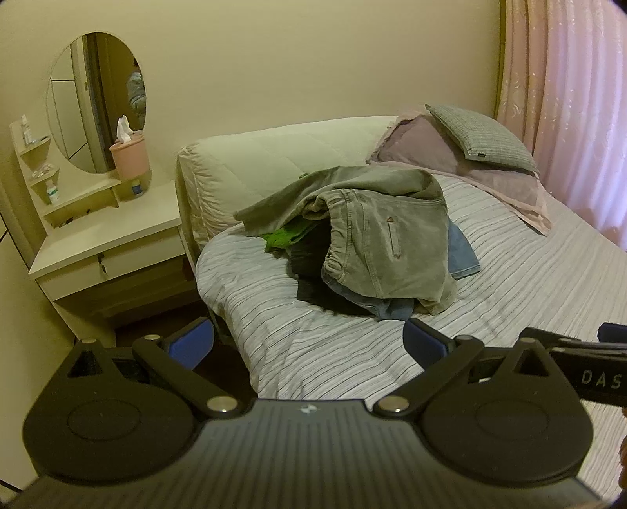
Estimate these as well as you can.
the spot at pixel <223, 148> z-depth (cm):
93.5
d_depth(the spot at pixel <66, 306>, the spot at pixel <241, 486>) (cm):
77.0
the spot at pixel <280, 305> camera depth (cm):
62.8
the spot at pixel <388, 302> depth estimate (cm):
61.5
the spot at pixel <98, 278> vs the spot at pixel <109, 313> farther:
spot at pixel <109, 313>
distance from the spot at pixel <241, 486> to the spot at pixel <66, 306> (cm):
118.6
3D dist the spot at pixel <109, 313> to the spot at pixel <223, 148> (cm):
93.5
